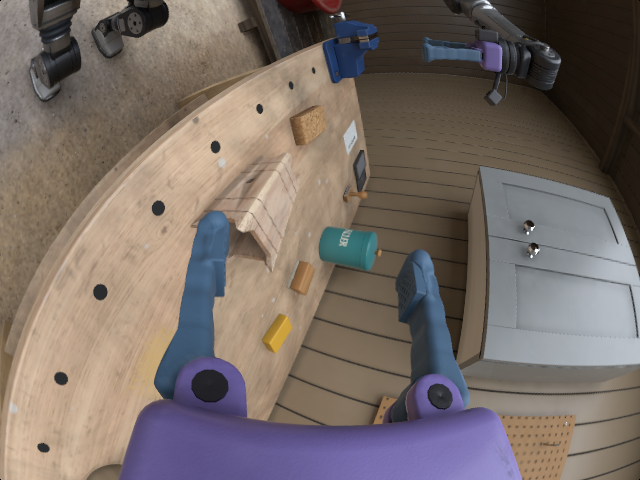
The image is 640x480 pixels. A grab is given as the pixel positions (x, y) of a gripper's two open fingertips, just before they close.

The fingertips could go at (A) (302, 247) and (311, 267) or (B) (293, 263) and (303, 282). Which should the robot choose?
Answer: B

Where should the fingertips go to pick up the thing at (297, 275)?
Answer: [[293, 295], [302, 259]]

